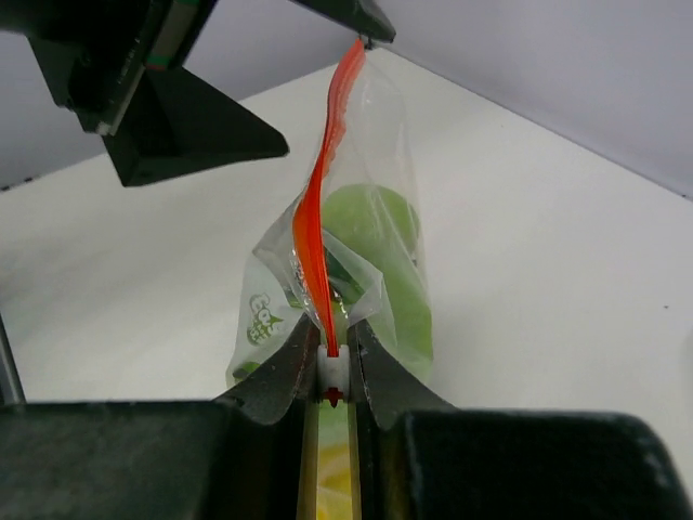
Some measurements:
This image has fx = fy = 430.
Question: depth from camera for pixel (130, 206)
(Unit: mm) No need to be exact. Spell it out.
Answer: five hundred thirty-one millimetres

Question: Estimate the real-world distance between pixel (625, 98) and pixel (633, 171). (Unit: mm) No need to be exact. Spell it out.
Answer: ninety-nine millimetres

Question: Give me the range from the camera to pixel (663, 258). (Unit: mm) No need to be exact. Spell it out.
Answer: four hundred fifty-three millimetres

